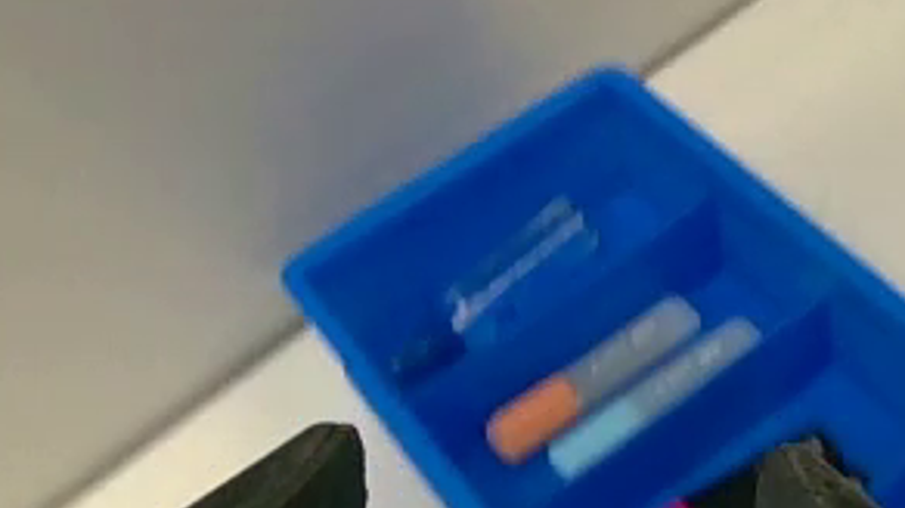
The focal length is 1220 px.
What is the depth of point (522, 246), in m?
0.627
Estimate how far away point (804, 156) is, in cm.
67.1
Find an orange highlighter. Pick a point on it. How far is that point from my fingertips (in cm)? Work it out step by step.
Where the fingertips would meet: at (551, 463), depth ~ 14.9 cm
Orange highlighter: at (556, 401), depth ~ 57.2 cm
Ahead = object depth - fingertip depth = 57.2 - 14.9 = 42.3 cm
Right of the fingertips ~ -1.5 cm
Down from the fingertips ~ 1.8 cm
Distance = sqrt(ahead**2 + right**2 + down**2) = sqrt(42.3**2 + (-1.5)**2 + 1.8**2) = 42.4 cm
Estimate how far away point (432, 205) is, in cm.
58.7
